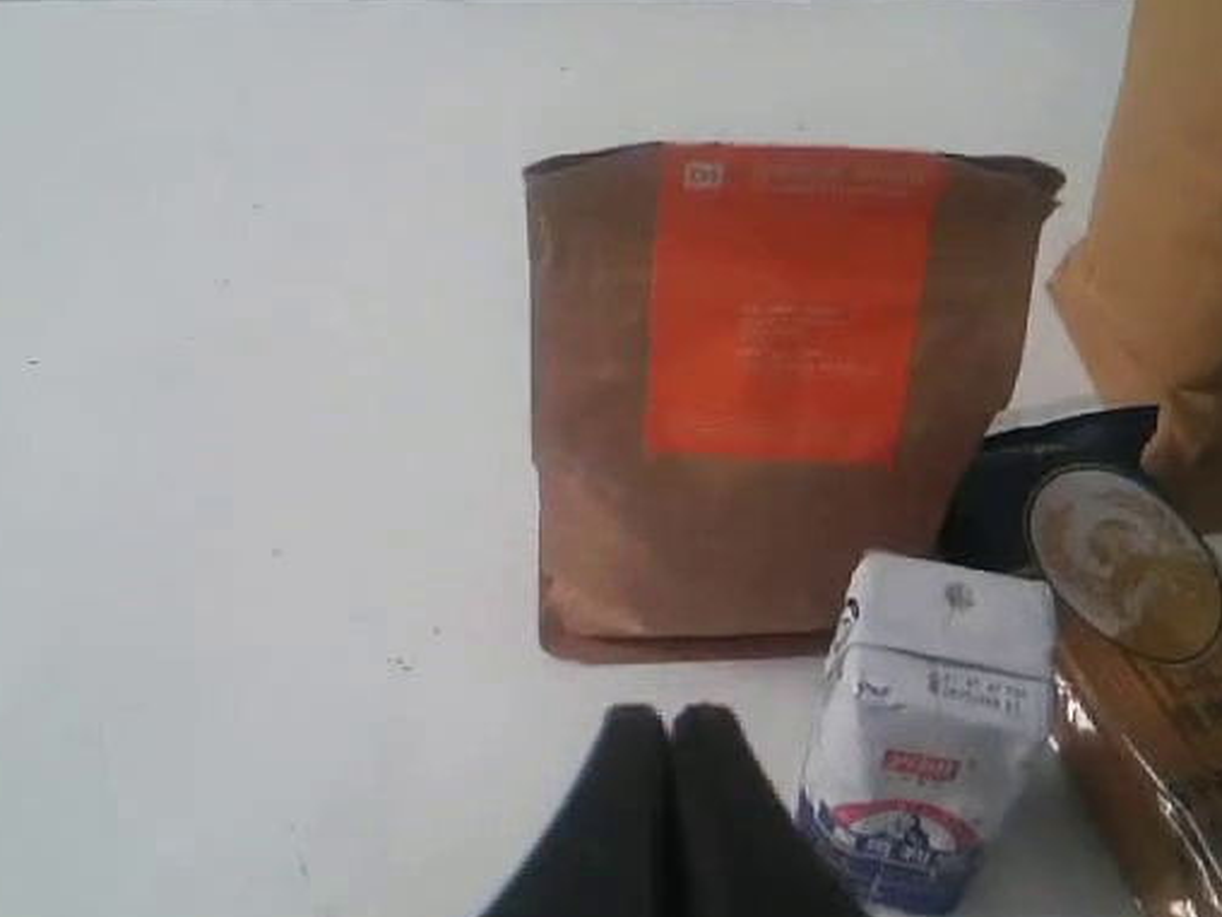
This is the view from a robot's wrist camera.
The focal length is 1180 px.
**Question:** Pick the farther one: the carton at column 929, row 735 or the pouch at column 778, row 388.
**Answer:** the pouch

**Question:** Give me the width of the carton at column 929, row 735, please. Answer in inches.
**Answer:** 1.9 inches

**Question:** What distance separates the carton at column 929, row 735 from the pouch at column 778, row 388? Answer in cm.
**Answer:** 9.2 centimetres

